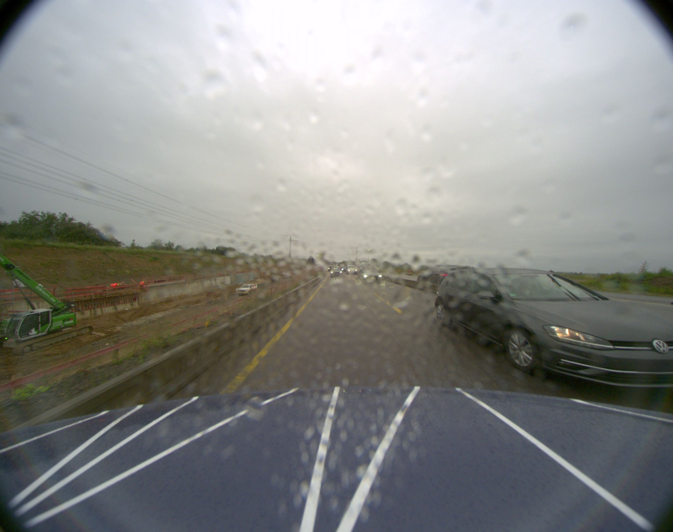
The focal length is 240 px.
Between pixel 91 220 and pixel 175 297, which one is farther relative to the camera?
pixel 91 220

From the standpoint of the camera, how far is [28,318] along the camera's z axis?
1645 centimetres

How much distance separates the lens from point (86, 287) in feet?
100

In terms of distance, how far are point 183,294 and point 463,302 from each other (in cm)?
5056

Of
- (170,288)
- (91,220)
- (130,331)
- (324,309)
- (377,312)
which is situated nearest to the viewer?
(377,312)

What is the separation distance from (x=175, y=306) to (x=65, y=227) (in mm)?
36999

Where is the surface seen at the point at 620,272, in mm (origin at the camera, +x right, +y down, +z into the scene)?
(23420, 361, 19597)

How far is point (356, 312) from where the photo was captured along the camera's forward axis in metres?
8.61

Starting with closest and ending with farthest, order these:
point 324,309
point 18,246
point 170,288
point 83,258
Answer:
point 324,309, point 18,246, point 83,258, point 170,288

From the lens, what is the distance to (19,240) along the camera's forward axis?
32267 millimetres

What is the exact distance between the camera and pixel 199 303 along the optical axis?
3542 centimetres

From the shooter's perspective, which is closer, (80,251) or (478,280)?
(478,280)

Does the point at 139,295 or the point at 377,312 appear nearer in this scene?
the point at 377,312

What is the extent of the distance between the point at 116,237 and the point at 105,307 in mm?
33311

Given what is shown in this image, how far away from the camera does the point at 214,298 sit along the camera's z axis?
33559 mm

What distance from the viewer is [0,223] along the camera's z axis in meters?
43.7

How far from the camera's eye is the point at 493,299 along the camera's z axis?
5334 millimetres

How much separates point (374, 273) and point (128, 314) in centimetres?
2835

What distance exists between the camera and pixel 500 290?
17.6 feet

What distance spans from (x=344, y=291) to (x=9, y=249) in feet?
139

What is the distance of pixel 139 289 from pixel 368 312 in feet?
137

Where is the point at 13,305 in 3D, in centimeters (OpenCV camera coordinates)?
(-3081, 345, 2243)

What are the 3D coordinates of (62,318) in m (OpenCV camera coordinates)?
(-21.51, 3.84, 18.44)
